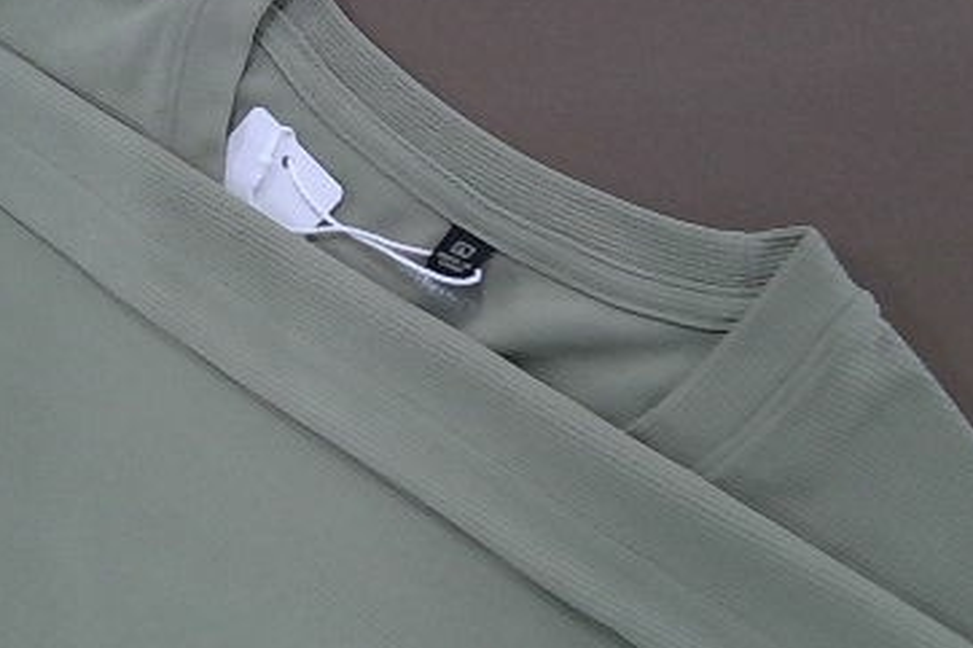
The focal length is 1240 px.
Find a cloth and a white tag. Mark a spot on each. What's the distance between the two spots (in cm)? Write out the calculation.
Cloth: pixel (52, 539), depth ≈ 38.0 cm
White tag: pixel (259, 141), depth ≈ 36.4 cm
Gap in the image plane ≈ 13.7 cm
Depth gap = 38.0 - 36.4 = 1.6 cm
Distance = sqrt(gap in the image plane^2 + depth gap^2) = sqrt(13.7^2 + 1.6^2) = 13.8 cm
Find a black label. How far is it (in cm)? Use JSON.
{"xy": [458, 254], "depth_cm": 34.5}
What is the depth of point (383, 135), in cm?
35.3
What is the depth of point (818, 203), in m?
0.320
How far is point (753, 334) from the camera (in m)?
0.324
